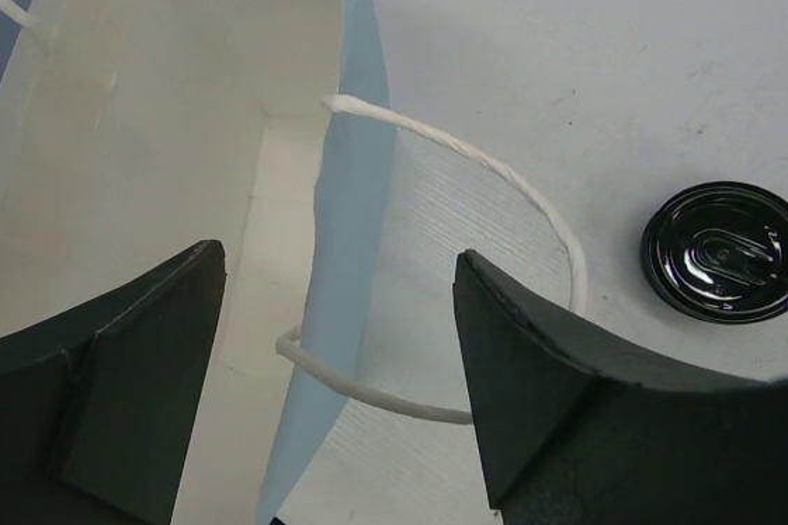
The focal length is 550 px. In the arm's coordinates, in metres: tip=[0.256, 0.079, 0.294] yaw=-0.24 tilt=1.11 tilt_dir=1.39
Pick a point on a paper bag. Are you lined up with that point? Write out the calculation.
Paper bag: pixel (160, 132)
Spot straight below the gripper: (397, 297)
Gap right in the picture ≈ -0.132 m
Gap up in the picture ≈ 0.091 m
Picture right, in the arm's axes = (cos(yaw), sin(yaw)) = (cos(-0.24), sin(-0.24)) = (0.971, -0.238)
Picture up, in the arm's axes = (-sin(yaw), cos(yaw)) = (0.238, 0.971)
Move = gap right × picture right + gap up × picture up = -0.132 × (0.971, -0.238) + 0.091 × (0.238, 0.971) = (-0.107, 0.120) m
Target = tip + move = (0.256, 0.079) + (-0.107, 0.120) = (0.149, 0.199) m
Distance to move = √((-0.107)² + 0.120²) = 0.161 m
Lined up (within 0.02 m)? 0.161 ≥ 0.02, so no
